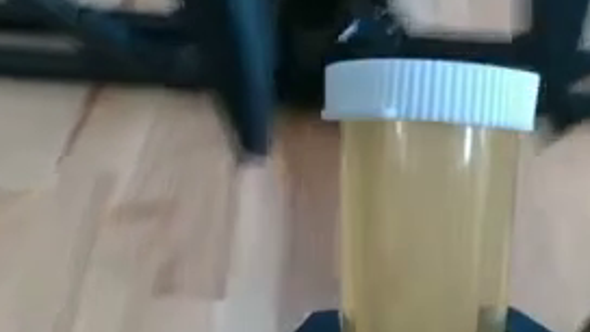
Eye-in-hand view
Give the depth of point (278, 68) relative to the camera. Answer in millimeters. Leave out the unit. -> 538
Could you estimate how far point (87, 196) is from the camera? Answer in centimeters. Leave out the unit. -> 49.1
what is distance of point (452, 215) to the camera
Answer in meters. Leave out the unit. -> 0.087
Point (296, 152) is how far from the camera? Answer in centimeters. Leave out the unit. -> 51.9
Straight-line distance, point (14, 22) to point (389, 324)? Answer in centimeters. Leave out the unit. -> 55.7
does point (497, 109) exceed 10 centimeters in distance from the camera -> No.
